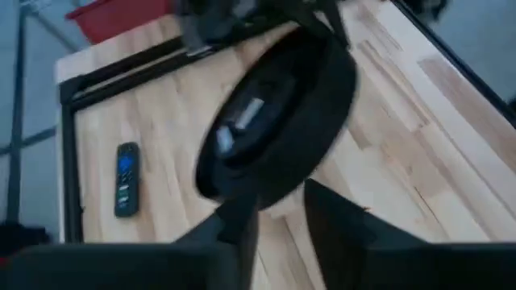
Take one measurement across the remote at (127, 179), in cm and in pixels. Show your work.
Physical size ≈ 4.5 cm
Edges: (116, 179), (138, 180)
Size in pixels = sqrt((138 - 116)^2 + (180 - 179)^2) = 22 px
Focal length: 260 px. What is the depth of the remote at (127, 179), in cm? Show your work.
Depth = focal length * physical size / size in pixels = 260 * 4.5 / 22 = 53.2 cm
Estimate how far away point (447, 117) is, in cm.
46.6
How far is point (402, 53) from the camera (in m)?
0.55
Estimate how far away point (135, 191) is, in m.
0.49
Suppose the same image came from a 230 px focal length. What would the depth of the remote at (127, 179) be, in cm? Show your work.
Depth = focal length * physical size / size in pixels = 230 * 4.5 / 22 = 47.0 cm
